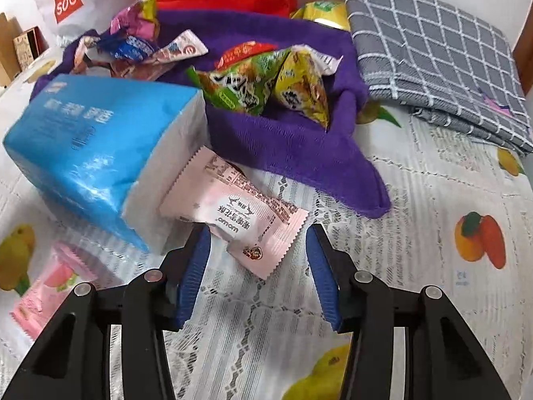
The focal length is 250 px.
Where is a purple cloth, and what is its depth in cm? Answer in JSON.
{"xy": [283, 142], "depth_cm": 15.1}
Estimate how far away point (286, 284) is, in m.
0.127
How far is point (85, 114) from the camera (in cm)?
11.8
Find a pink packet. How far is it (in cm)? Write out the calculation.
Pixel: (212, 193)
Opposite edges: (178, 177), (288, 247)
Span in the image = √((288 − 178)² + (247 − 177)²) = 130 px
Actual span ≈ 7.6 cm
Depth = focal length × actual span ÷ span in the image = 250 × 7.6 ÷ 130 = 14.6 cm
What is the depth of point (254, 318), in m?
0.114
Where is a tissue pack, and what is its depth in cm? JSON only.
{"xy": [106, 148], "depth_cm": 10.5}
